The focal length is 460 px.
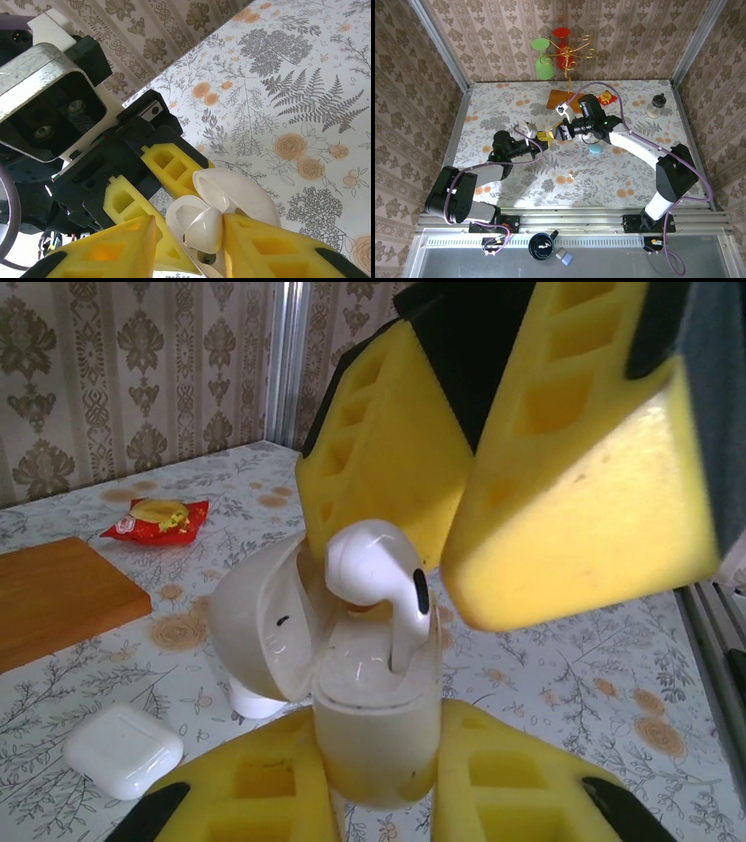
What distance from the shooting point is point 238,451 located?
2.482 ft

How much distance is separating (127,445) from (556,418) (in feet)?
2.139

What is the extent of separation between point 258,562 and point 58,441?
0.571 m

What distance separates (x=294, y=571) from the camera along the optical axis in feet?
0.253

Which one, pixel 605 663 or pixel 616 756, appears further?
pixel 605 663

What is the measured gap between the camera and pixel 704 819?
308 millimetres

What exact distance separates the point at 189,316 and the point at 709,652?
766 mm

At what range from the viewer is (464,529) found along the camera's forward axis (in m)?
0.062

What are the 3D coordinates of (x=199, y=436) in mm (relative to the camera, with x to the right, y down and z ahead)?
(-278, -197, 705)

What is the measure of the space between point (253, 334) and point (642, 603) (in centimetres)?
70.2

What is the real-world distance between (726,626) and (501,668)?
35.5 centimetres

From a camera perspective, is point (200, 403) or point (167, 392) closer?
point (167, 392)

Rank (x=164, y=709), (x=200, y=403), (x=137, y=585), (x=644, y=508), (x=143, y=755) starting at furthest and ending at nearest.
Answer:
(x=200, y=403)
(x=137, y=585)
(x=164, y=709)
(x=143, y=755)
(x=644, y=508)

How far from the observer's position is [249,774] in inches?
2.62

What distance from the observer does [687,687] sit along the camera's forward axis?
0.433m

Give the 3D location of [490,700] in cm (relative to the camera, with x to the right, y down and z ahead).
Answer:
(9.1, 11.1, 36.6)

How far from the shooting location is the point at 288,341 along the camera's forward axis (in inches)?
30.68

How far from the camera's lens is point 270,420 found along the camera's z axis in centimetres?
84.3

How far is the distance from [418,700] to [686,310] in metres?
0.060

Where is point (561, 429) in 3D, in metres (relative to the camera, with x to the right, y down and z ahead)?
(0.024, -0.017, 0.059)

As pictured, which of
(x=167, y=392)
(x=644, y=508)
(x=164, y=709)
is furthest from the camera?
(x=167, y=392)

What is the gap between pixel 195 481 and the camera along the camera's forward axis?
2.033ft

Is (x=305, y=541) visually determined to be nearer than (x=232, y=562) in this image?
Yes
